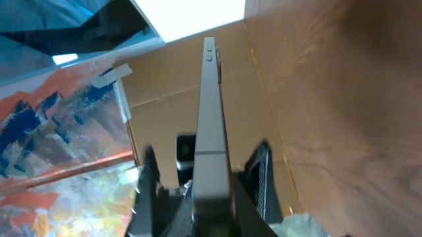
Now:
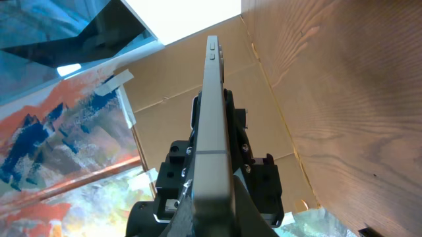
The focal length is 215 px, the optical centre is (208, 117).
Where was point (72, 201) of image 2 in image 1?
[60, 191]
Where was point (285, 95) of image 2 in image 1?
[280, 103]
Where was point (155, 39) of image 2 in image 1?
[156, 36]
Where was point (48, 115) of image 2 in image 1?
[41, 103]
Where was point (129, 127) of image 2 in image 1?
[124, 121]
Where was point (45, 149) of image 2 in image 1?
[36, 137]
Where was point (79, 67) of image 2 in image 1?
[76, 57]
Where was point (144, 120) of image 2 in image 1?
[139, 115]
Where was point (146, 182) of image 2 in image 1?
[136, 177]
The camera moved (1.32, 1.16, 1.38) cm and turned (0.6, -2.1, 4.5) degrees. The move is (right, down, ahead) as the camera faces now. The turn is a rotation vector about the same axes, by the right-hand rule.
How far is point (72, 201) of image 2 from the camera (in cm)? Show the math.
Same point in image 1: (60, 191)
Lens distortion: small
Without the rotation = (60, 191) rotated by (-0.6, 2.1, -4.5) degrees = (77, 203)
Shift in x = 77 − 72 = 5 px, too small to triangulate
Depth by eye ≈ 91.4 cm
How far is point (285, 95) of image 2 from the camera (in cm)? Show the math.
Same point in image 1: (280, 103)
Lens distortion: small
Without the rotation = (280, 103) rotated by (-0.6, 2.1, -4.5) degrees = (288, 99)
Shift in y = 99 − 95 = 4 px, too small to triangulate
Depth by eye ≈ 68.7 cm
